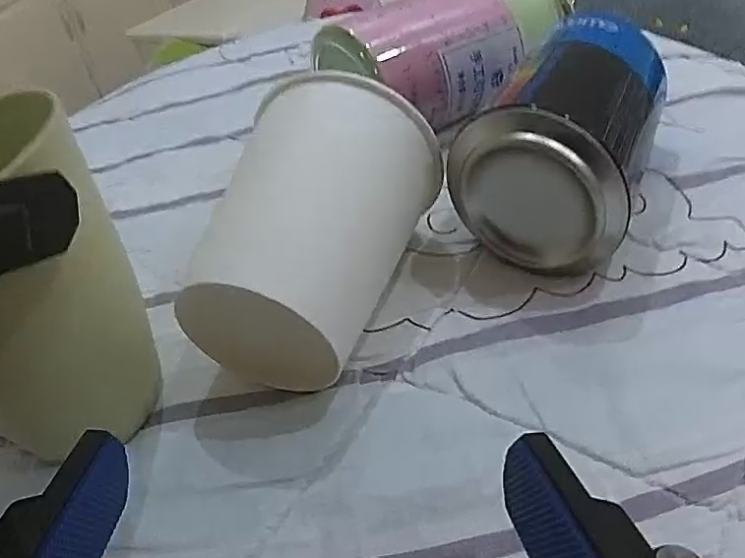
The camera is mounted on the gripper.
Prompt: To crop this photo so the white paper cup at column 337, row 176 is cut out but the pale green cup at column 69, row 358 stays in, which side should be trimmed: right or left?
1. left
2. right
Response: 2

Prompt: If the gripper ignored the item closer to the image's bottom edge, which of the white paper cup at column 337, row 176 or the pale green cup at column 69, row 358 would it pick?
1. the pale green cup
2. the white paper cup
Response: 2

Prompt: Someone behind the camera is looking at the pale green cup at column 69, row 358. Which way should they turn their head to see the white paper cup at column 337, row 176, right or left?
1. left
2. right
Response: 2

